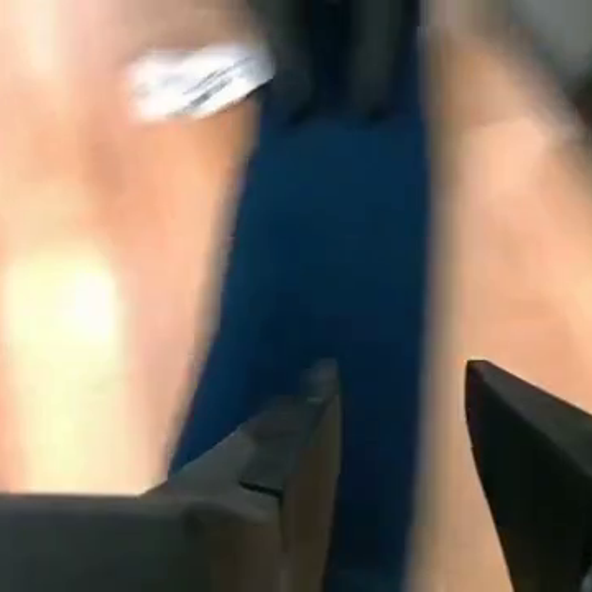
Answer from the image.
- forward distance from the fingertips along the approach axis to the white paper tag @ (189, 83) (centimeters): 16
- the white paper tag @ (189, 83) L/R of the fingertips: left
